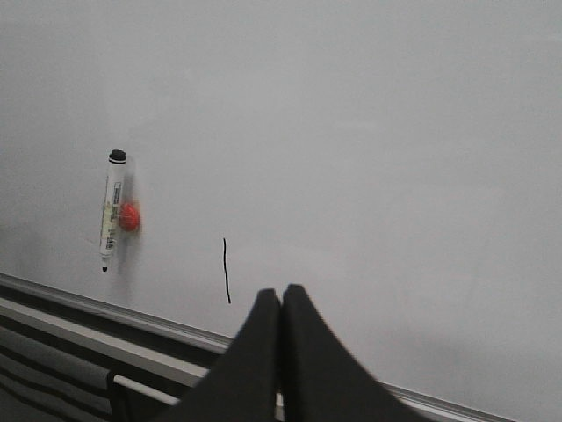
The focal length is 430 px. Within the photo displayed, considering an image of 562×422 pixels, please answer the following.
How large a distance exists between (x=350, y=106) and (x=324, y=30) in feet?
0.178

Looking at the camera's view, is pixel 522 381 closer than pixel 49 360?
Yes

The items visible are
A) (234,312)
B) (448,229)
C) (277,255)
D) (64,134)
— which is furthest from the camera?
(64,134)

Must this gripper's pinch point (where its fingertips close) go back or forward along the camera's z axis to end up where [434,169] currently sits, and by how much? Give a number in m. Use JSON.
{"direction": "forward", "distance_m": 0.169}

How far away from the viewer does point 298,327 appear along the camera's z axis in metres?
0.089

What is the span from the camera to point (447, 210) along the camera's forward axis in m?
0.290

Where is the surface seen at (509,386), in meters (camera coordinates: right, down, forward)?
(0.157, 0.128, 0.302)

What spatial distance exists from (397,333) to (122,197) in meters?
0.297

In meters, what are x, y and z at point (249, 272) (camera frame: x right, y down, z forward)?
(-0.032, 0.063, 0.389)

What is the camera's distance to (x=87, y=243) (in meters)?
0.498

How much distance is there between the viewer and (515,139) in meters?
0.259

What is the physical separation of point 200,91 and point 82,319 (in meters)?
0.384

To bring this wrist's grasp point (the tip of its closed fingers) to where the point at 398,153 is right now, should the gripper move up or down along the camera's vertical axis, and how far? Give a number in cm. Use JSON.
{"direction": "up", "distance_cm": 6.5}

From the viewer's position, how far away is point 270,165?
34.6 centimetres

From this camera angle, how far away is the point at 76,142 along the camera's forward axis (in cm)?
45.7

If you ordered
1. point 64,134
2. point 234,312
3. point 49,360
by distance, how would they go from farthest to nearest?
point 49,360
point 64,134
point 234,312

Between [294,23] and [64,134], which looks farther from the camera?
[64,134]

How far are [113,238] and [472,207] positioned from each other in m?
0.337

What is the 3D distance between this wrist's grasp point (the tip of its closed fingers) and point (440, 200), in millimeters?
205

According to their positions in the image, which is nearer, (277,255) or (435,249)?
(435,249)

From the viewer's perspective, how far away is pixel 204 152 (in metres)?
0.375

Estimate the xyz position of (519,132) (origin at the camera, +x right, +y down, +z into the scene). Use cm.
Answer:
(13.9, -4.1, 25.7)

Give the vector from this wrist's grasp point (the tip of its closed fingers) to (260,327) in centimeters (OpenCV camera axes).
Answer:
(-0.6, -0.6, -2.8)

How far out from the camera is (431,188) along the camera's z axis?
0.291 metres

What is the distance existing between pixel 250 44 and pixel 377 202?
15.1cm

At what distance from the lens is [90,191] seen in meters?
0.469

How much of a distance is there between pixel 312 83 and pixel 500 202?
0.148 meters
